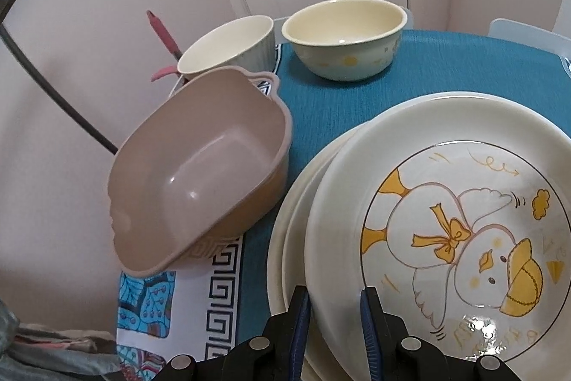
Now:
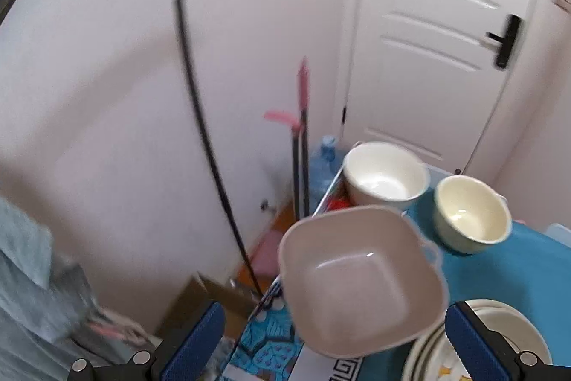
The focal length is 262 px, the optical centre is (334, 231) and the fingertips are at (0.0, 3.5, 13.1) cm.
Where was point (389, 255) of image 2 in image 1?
[242, 122]
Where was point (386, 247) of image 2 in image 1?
[236, 115]
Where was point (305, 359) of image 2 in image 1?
[183, 290]
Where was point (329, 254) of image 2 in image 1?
[180, 159]
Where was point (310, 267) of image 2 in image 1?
[166, 185]
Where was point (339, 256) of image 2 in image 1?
[190, 156]
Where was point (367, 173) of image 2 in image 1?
[210, 56]
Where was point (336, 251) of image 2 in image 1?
[185, 151]
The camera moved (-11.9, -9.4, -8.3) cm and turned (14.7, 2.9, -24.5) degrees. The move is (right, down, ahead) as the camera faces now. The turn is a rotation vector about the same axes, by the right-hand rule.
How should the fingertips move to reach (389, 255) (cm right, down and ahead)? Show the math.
Match in image 1: (242, 122)
Lens distortion: significant, but it mostly cancels in the depth
Without the rotation = (242, 122) rotated by (-14.7, -2.9, 24.5) degrees = (272, 164)
Disparity in x = 272 - 389 = -117 px
Pixels from centre = 272 - 334 = -62 px
Depth = (focal length × move right - pixels from centre × move ahead) / disparity = (262 × (-11.9) - (-62) × (-8.3)) / (-117) = (-3117.8 - 514.6) / (-117) = -3632.4 / (-117) = 31.0 cm
Right of the camera = (x - centre x) × depth / focal length = (389 - 334) × 31.0 / 262 = 6.5 cm
Down from the camera = (y - centre y) × depth / focal length = (255 - 231) × 31.0 / 262 = 2.8 cm
From the fingertips = (right, down, depth) - fingertips = (6.5, 2.8, 31.0) - (0.0, 3.5, 13.1) = (6.5, -0.7, 17.9) cm
Would the fingertips close on that exact spot? no
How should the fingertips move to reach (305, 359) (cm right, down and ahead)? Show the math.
Match in image 1: (183, 290)
Lens distortion: too large to triangulate
Depth ≈ 24.1 cm
Right of the camera ≈ -2.9 cm
Down from the camera ≈ 12.9 cm
From the fingertips = (right, down, depth) - fingertips = (-2.9, 12.9, 24.1) - (0.0, 3.5, 13.1) = (-2.9, 9.4, 11.0) cm
Would the fingertips close on that exact spot? no
